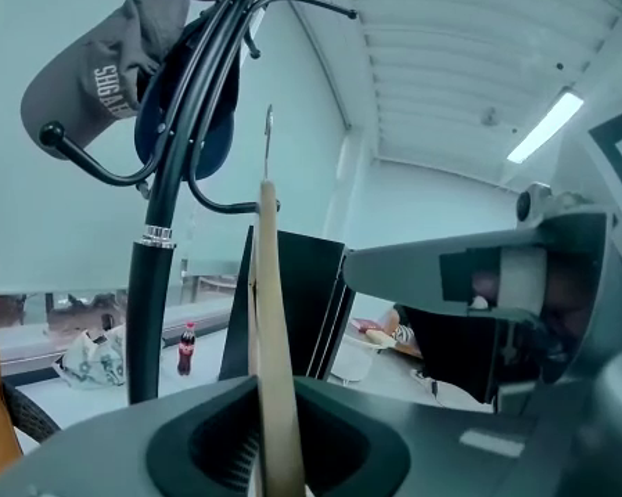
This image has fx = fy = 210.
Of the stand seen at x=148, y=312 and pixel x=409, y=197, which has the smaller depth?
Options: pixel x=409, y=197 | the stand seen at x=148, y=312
the stand seen at x=148, y=312
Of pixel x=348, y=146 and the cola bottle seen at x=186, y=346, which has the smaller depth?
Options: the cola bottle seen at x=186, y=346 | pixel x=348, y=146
the cola bottle seen at x=186, y=346
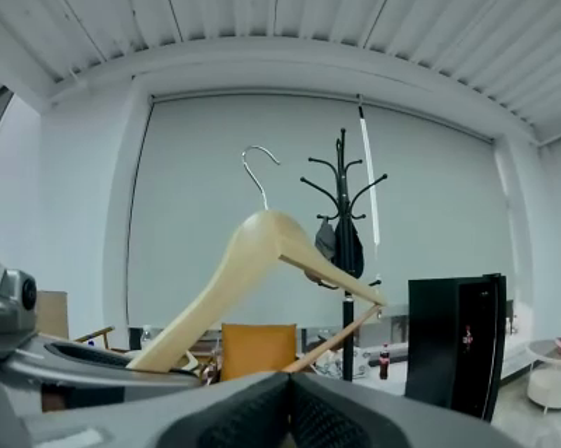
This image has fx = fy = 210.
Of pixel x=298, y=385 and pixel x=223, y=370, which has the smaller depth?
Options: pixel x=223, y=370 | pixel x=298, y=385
pixel x=298, y=385
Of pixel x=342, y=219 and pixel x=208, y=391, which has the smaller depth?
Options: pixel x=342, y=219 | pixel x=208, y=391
pixel x=208, y=391
